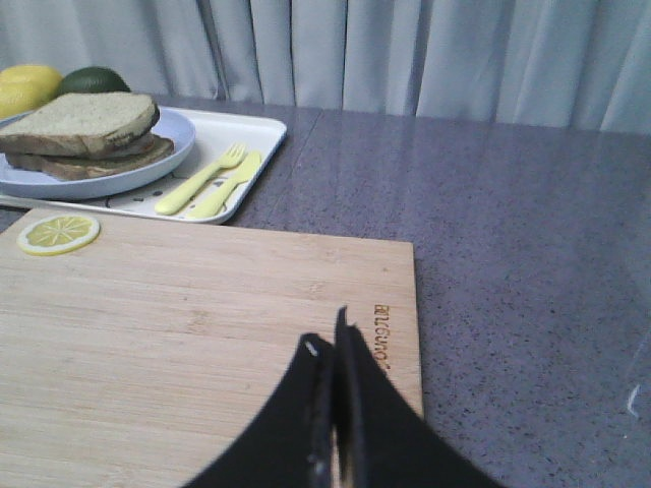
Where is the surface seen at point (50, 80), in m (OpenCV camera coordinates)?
(-0.341, -0.190, 0.634)

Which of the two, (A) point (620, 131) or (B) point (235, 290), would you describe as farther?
(A) point (620, 131)

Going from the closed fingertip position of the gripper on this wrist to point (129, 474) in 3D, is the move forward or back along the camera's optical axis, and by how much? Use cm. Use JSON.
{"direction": "forward", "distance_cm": 12.0}

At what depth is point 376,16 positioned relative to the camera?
670 millimetres

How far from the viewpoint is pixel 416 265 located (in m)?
0.416

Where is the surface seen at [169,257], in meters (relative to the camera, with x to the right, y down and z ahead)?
(-0.117, 0.020, 0.385)

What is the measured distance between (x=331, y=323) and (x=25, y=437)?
17.7cm

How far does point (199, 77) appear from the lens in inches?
29.64

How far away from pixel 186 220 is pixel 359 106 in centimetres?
39.0

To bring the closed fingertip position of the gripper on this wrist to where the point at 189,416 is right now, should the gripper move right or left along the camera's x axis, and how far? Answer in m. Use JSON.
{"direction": "left", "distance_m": 0.073}

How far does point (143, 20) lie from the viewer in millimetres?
720

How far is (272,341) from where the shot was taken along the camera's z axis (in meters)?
0.313

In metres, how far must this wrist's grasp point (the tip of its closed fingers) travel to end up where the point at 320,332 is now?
0.207

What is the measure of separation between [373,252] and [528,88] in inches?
17.03

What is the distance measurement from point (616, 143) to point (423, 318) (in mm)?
485

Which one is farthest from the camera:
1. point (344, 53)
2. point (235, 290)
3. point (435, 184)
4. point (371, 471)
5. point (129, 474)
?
point (344, 53)

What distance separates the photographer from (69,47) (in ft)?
2.482

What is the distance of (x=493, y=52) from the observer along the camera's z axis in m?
0.679

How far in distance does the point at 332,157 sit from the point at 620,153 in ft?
1.227

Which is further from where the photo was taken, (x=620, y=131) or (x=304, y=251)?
(x=620, y=131)

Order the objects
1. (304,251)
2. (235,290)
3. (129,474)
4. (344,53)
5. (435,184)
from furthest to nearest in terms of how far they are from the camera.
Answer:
(344,53) > (435,184) > (304,251) > (235,290) > (129,474)

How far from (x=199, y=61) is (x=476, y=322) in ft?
1.867

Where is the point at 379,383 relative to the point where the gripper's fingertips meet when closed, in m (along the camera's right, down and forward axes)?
(0.007, -0.005, -0.029)

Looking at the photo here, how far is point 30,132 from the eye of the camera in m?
0.482

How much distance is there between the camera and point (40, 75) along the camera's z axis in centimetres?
62.9

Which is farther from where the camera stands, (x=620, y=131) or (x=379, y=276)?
(x=620, y=131)

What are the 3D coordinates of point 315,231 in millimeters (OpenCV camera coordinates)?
(-6, -1, 455)
